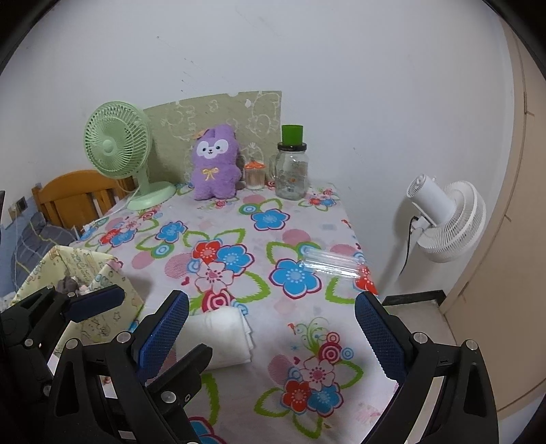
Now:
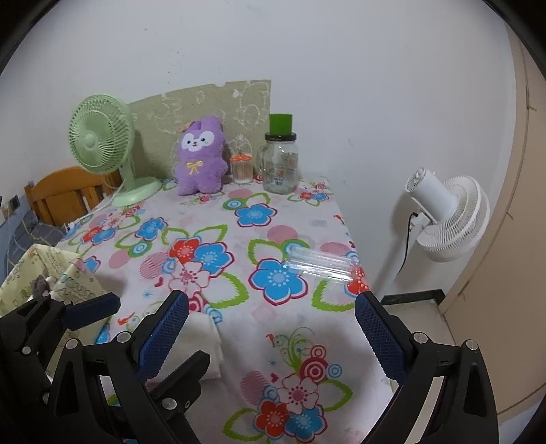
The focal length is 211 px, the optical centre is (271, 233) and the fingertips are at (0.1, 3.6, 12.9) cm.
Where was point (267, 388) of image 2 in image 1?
[291, 369]
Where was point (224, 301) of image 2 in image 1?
[248, 296]
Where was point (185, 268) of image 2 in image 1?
[209, 268]
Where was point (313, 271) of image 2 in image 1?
[325, 269]
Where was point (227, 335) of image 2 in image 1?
[254, 325]
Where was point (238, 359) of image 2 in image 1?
[265, 345]
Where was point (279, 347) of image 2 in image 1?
[299, 334]
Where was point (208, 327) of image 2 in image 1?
[237, 319]
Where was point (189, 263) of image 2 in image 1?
[213, 264]
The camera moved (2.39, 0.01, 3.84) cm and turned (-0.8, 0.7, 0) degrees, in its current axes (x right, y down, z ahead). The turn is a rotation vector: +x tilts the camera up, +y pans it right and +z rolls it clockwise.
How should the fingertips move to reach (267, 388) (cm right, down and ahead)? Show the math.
Same point in image 1: (291, 369)
Lens distortion: too large to triangulate
Estimated depth ~ 16.3 cm
Right of the camera ~ -0.4 cm
Down from the camera ~ 14.8 cm
From the fingertips = (right, down, depth) - fingertips = (-0.4, 14.8, 16.3) - (0.1, 3.6, 12.9) = (-0.5, 11.2, 3.4) cm
Between the fingers? no
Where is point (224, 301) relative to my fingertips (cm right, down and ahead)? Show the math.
Same point in image 1: (248, 296)
Lens distortion: too large to triangulate
Estimated depth ~ 25.0 cm
Right of the camera ~ -5.9 cm
Down from the camera ~ 8.5 cm
From the fingertips = (right, down, depth) - fingertips = (-5.9, 8.5, 25.0) - (0.1, 3.6, 12.9) = (-6.0, 4.9, 12.1) cm
Between the fingers? no
